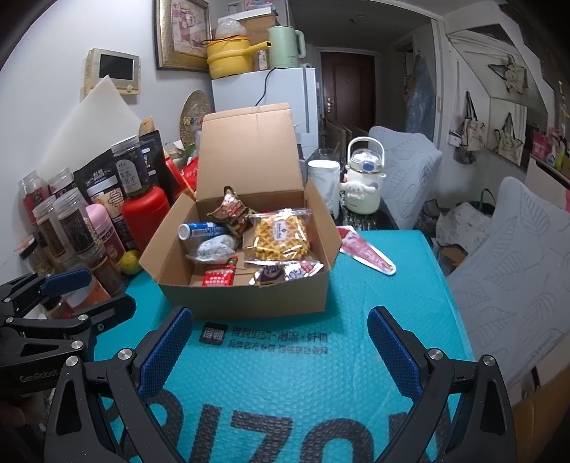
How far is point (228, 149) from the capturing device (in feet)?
1.508

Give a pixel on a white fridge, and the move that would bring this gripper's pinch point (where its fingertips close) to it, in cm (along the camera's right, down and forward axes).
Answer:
[285, 89], offset (2.2, -75.1, 71.2)

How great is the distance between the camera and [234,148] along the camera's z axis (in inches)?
18.08

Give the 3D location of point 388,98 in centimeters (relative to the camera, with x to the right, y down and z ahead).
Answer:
(165.9, -220.9, 252.3)

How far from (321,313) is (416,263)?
21.1cm

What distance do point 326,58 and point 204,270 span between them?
3967 millimetres

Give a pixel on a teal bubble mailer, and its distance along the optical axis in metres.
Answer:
[321,374], 0.236 metres

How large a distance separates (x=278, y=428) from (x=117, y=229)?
0.500 metres

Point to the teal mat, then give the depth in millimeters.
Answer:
[285,374], 240 millimeters

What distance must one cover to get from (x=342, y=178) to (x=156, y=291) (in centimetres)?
50.0

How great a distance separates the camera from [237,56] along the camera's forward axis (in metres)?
0.725

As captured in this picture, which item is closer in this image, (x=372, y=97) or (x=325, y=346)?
(x=325, y=346)

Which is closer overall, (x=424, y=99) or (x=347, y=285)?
(x=347, y=285)

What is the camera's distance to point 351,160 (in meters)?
0.490

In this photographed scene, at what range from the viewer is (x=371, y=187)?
462 mm

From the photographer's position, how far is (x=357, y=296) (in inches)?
12.99

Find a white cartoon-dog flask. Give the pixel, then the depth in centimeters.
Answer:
(363, 178), 47.4 centimeters

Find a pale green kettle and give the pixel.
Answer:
(283, 46)

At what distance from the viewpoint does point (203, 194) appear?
442mm

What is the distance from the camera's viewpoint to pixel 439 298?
287 mm

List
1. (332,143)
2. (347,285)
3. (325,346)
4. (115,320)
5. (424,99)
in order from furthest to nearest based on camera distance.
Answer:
(424,99)
(332,143)
(347,285)
(325,346)
(115,320)

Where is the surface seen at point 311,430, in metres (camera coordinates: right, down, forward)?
(0.034, 0.209, 0.177)

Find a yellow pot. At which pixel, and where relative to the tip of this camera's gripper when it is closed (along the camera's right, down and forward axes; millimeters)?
(230, 57), offset (-232, -891, 592)
